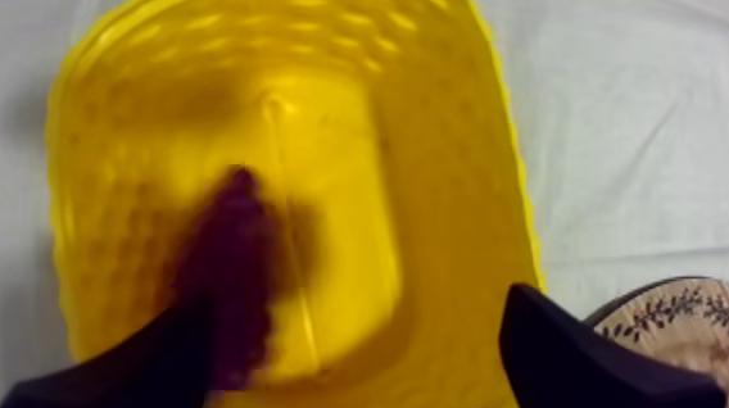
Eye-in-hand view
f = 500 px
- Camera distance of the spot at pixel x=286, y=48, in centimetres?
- 26.6cm.
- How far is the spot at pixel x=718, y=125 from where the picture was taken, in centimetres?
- 33.9cm.
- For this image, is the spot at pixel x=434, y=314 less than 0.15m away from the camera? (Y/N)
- N.
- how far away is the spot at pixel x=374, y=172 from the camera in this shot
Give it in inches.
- 11.6in.
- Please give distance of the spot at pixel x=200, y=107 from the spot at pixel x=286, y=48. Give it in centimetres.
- 6.2cm.
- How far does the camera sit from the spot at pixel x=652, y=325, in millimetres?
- 306mm.
